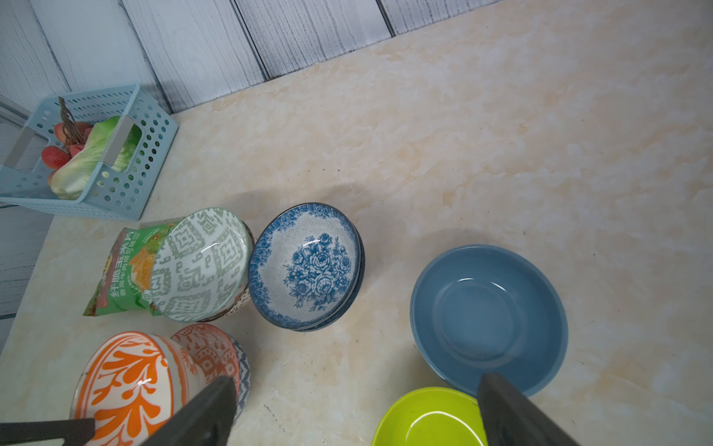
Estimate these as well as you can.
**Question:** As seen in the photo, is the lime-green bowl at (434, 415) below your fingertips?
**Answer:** Yes.

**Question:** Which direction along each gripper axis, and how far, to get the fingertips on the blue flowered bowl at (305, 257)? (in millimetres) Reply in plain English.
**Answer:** Using the gripper's own axes, the move from the fingertips to the blue flowered bowl at (305, 257) is 55 mm left, 61 mm down and 175 mm forward.

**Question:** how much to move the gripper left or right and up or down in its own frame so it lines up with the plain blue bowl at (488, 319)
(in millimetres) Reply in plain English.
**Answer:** The alignment correction needed for the plain blue bowl at (488, 319) in the gripper frame is 124 mm right and 83 mm down.

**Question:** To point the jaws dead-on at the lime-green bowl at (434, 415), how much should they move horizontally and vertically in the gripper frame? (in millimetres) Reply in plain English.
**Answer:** Aligning the claw with the lime-green bowl at (434, 415) in the gripper's own frame takes 69 mm right and 140 mm down.

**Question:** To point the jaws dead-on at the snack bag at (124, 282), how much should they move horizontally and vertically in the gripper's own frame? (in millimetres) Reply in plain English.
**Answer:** In the gripper frame, pointing the fingers straight at the snack bag at (124, 282) calls for a shift of 301 mm left and 112 mm down.

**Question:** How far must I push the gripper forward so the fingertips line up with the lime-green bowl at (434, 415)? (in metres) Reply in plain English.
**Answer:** Projected onto the approach axis, the distance from the fingertips to the lime-green bowl at (434, 415) comes to 0.065 m.

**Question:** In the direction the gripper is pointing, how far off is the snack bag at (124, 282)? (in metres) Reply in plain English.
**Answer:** Along the tool axis, the snack bag at (124, 282) sits beyond the tool tip by 0.199 m.

